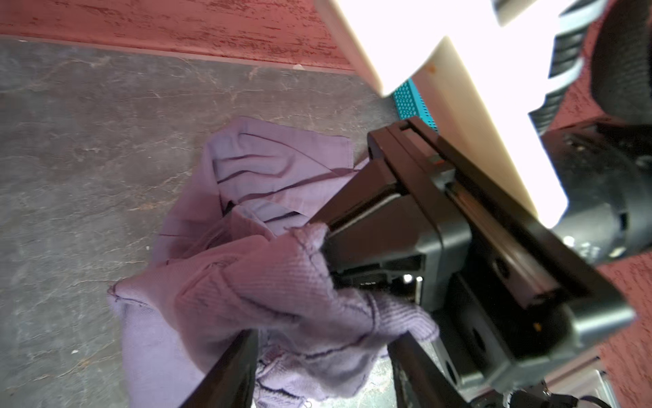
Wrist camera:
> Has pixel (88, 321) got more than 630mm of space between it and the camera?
No.
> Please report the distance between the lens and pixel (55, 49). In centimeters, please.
41.1cm.
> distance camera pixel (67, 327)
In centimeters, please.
31.1cm.
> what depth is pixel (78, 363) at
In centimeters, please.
30.4cm.
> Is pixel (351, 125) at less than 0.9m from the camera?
Yes.
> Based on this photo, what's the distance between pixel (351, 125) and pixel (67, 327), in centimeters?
58.5cm.
